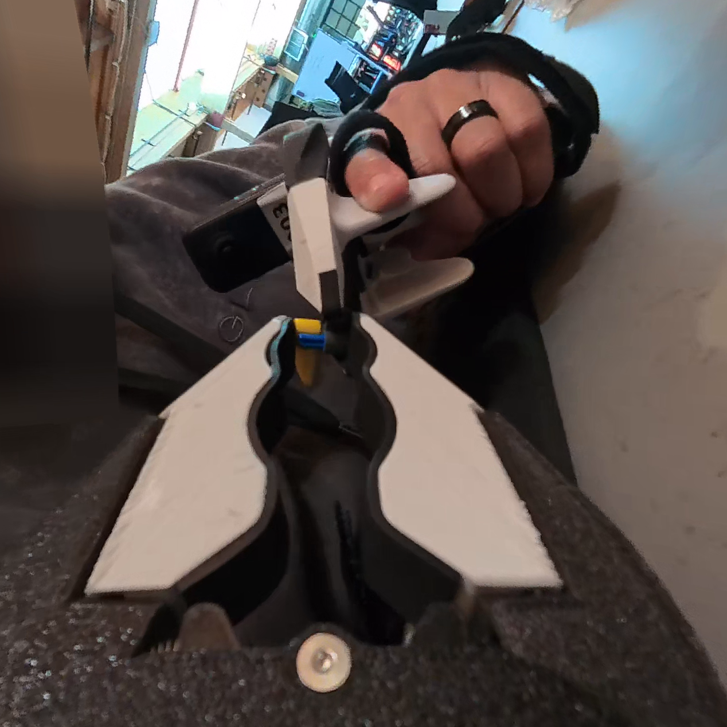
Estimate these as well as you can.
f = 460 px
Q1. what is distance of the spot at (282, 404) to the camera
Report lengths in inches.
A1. ~4.2 inches

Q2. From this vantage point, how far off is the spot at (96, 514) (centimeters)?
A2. ~7.0 centimeters

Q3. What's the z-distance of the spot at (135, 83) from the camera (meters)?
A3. ~4.573 meters

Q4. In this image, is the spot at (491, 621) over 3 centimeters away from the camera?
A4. yes

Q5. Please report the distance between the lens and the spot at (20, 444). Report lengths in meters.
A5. ~0.250 meters

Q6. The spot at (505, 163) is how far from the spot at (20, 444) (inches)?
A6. ~11.5 inches

